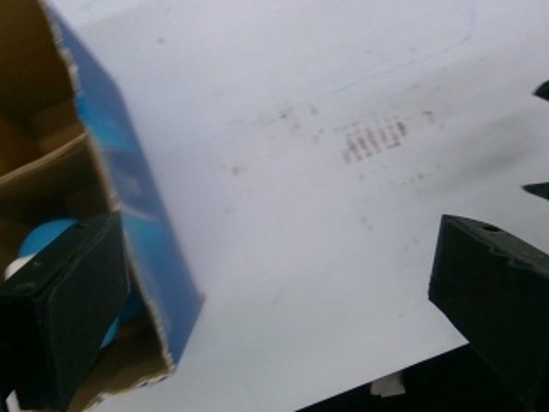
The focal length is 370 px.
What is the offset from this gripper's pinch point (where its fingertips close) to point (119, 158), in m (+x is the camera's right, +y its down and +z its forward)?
(-0.111, -0.041, 0.144)

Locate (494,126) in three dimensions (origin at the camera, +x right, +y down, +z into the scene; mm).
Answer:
(233, -85, 418)

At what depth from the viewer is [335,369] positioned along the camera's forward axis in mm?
394

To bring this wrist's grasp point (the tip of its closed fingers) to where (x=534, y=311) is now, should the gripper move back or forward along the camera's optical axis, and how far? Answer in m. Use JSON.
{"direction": "back", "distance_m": 0.043}

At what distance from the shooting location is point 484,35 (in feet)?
1.37

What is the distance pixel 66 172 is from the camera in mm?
260

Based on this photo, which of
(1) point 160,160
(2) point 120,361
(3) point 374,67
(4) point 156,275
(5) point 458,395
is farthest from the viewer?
(5) point 458,395

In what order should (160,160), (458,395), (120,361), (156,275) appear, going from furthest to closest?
(458,395) → (160,160) → (120,361) → (156,275)

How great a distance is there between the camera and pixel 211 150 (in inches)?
14.99

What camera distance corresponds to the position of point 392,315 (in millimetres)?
403

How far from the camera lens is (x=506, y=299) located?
0.250 feet

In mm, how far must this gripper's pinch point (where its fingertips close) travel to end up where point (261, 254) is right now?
277

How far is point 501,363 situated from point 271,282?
31.6 centimetres

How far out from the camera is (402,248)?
0.40 m

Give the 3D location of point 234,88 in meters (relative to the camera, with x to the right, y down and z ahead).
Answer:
(-0.043, -0.122, 0.384)

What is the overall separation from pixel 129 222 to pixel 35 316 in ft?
0.58

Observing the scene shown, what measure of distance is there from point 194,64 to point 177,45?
2.7 cm

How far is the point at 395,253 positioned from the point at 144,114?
0.981 ft

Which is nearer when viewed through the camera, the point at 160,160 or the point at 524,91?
the point at 160,160

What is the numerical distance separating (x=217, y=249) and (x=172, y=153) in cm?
10.9

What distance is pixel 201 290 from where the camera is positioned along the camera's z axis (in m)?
0.38

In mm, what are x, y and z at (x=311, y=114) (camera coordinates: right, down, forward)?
(37, -96, 394)

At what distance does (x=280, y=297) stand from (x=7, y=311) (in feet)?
1.12

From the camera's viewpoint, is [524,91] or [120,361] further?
[524,91]

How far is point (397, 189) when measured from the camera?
40.4 centimetres

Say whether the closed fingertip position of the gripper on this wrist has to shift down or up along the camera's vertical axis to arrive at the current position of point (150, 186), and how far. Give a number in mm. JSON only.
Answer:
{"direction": "up", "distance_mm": 25}

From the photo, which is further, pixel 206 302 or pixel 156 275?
pixel 206 302
